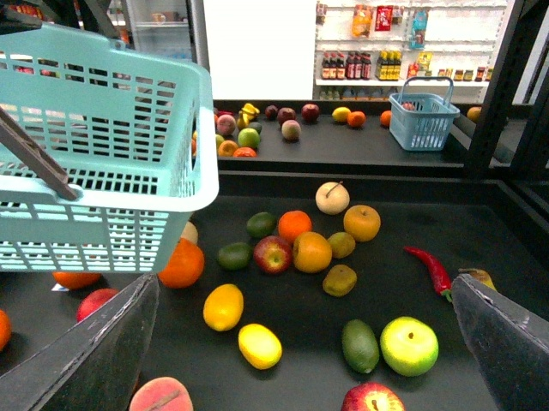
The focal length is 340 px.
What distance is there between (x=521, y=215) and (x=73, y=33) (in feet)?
3.226

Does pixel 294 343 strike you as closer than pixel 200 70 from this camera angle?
No

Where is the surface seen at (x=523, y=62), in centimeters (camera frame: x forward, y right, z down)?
(79.3, 58.4, -34.7)

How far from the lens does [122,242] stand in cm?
38.7

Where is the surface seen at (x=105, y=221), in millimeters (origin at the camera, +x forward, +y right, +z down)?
(336, -166, 12)

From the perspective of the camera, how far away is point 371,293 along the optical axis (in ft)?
2.202

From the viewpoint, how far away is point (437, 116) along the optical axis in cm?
128.8

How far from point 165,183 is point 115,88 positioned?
176mm

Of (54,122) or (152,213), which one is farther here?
(54,122)

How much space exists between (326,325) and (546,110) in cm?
81.0

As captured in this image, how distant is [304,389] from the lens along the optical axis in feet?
1.669

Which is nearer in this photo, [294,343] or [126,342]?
[126,342]

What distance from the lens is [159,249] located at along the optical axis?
397mm

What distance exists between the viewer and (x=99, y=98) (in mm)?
511

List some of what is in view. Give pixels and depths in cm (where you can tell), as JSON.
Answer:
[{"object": "shelf", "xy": [390, 268]}, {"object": "dark green fruit", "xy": [360, 345], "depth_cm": 52.4}, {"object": "lemon", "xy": [259, 345], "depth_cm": 53.0}]

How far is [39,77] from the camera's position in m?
0.481

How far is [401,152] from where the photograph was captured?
1.340 metres

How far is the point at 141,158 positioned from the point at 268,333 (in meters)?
0.394
